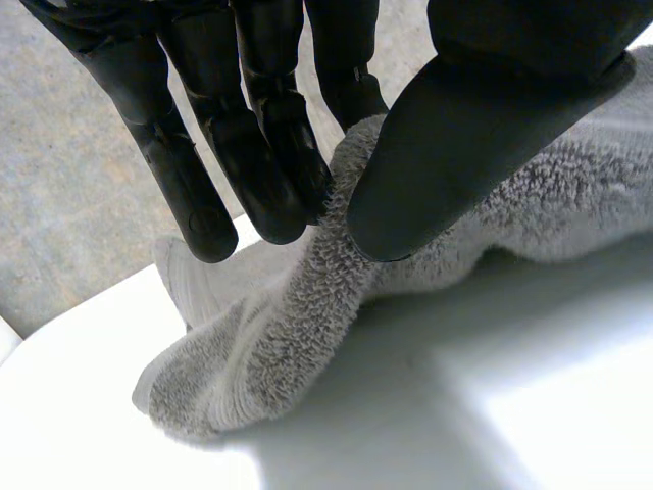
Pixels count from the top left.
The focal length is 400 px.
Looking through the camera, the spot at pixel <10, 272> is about 59.3 centimeters away.
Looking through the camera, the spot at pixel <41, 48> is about 53.5 centimeters away.
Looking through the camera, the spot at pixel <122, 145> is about 59.5 centimeters away.
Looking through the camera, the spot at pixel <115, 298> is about 57.9 centimeters away.
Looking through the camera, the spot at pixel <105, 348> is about 44.4 centimeters away.
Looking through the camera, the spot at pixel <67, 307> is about 62.7 centimeters away.
